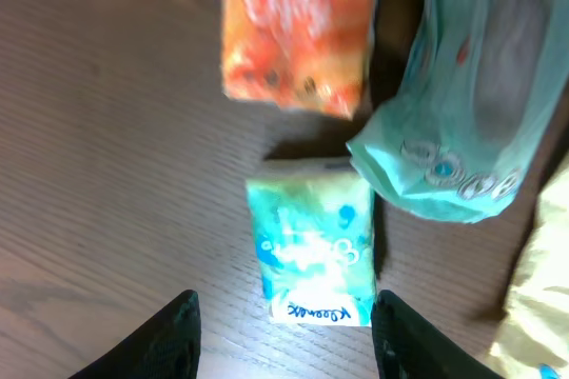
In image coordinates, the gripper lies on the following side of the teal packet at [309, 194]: left.
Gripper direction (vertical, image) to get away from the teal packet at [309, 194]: down.
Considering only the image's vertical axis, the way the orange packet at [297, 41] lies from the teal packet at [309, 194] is up.
